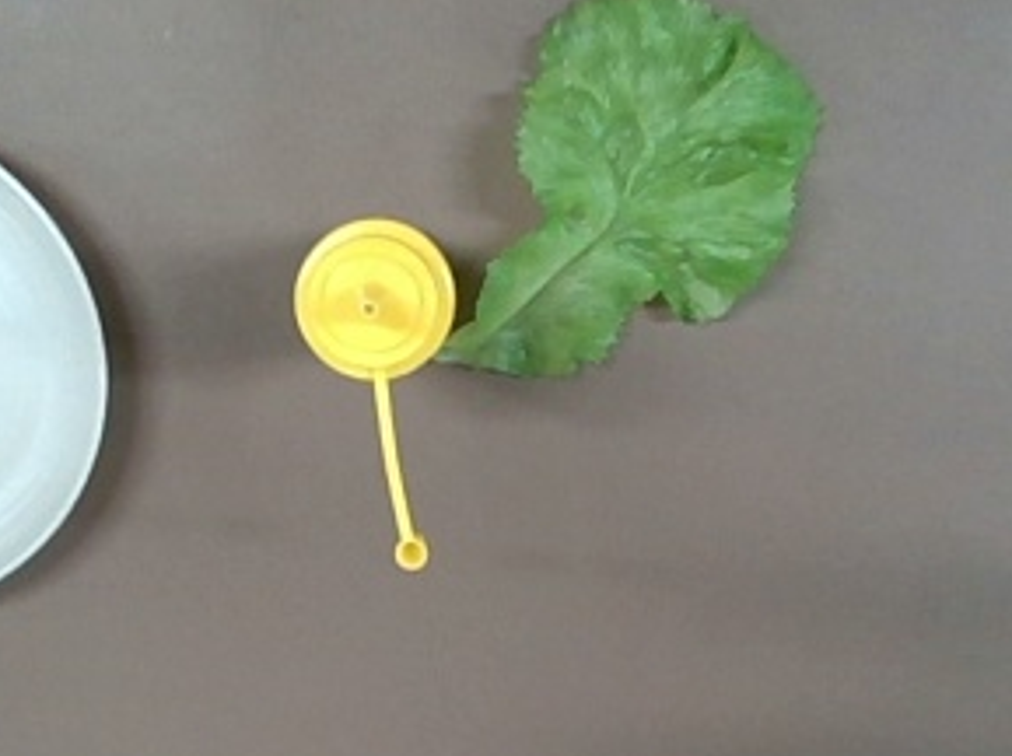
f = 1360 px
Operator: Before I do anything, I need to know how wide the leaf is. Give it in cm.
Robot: 11
